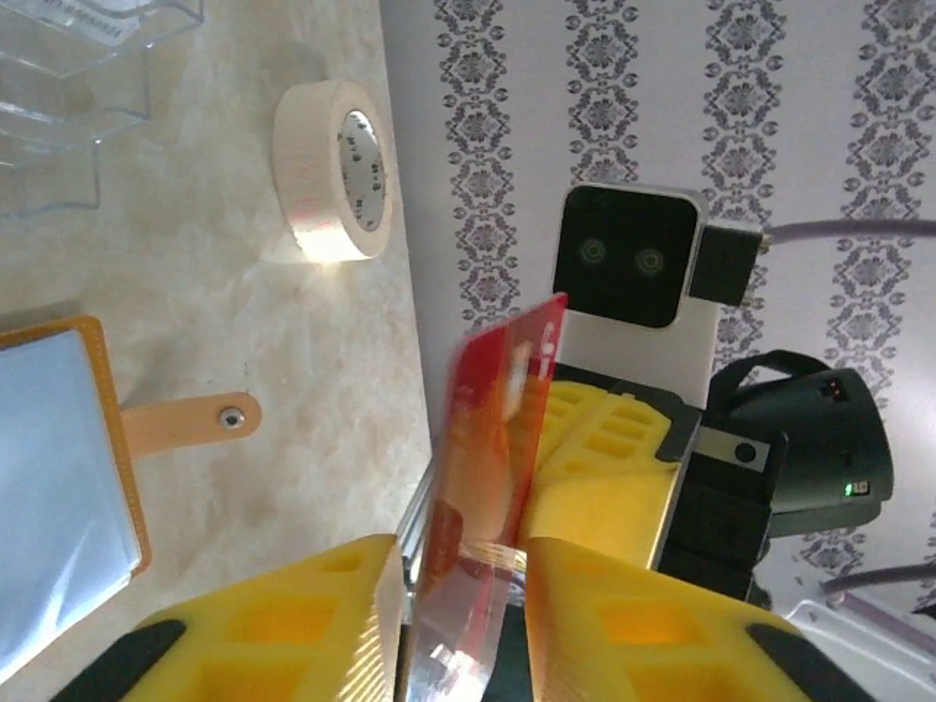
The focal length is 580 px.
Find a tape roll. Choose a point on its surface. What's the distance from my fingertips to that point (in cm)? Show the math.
Where the fingertips would meet: at (463, 565), depth ≈ 9.4 cm
Tape roll: at (329, 132), depth ≈ 33.9 cm
Ahead = object depth - fingertip depth = 33.9 - 9.4 = 24.5 cm
Right of the fingertips ≈ -7.7 cm
Down from the fingertips ≈ -16.6 cm
Straight-line distance = √(ahead² + right² + down²) = √(24.5² + (-7.7)² + (-16.6)²) = 30.6 cm
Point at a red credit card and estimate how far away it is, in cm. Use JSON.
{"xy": [502, 369], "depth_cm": 7.8}
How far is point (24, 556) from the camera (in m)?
0.17
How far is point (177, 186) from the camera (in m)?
0.26
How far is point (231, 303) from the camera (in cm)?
30.0
